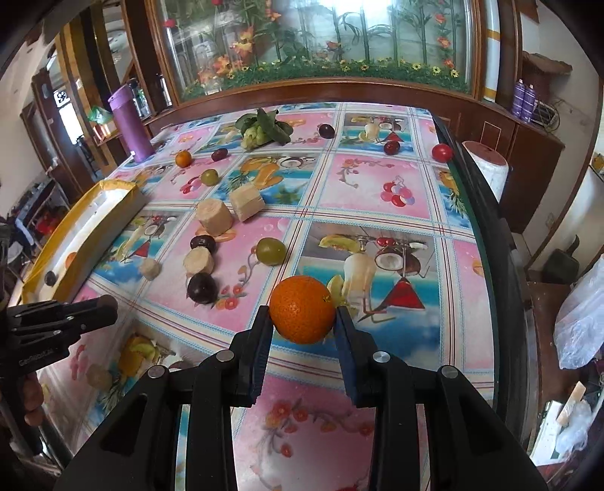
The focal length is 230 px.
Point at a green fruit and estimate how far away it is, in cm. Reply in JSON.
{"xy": [271, 251], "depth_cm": 19.1}
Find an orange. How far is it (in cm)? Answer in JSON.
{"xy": [301, 306], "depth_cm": 10.2}
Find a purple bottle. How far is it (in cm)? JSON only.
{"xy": [128, 123], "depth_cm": 39.8}
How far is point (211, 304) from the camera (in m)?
0.184
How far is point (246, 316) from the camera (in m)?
0.173
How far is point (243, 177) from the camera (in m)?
0.308
